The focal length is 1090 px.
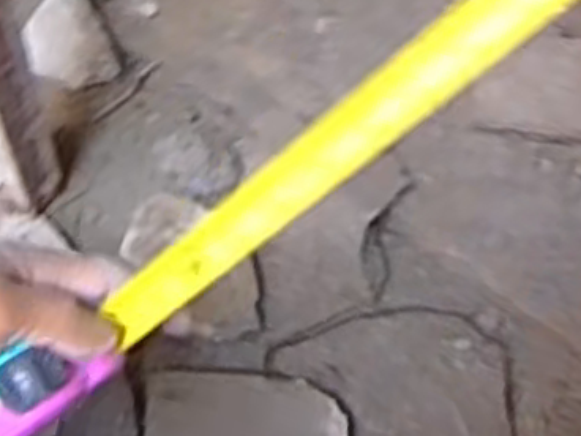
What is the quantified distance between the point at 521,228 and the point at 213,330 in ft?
0.784

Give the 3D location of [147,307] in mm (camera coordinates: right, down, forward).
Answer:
(-66, 40, 500)

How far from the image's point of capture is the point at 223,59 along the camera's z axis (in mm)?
854

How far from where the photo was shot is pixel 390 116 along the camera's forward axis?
17.42 inches

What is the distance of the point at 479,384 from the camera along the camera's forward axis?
818 mm

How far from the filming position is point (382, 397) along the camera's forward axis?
0.816 metres

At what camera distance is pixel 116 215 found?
0.848 metres

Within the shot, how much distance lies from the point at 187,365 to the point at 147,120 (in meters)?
0.199

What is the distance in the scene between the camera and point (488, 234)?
0.830 meters

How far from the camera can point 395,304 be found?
830mm

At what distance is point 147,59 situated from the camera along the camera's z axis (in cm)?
88.9

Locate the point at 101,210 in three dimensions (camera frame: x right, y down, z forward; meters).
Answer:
(-0.150, -0.006, 0.853)

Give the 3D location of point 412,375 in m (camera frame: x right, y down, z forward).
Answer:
(0.086, 0.112, 0.820)

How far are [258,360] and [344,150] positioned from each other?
39.8cm

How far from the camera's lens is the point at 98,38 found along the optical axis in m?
0.858
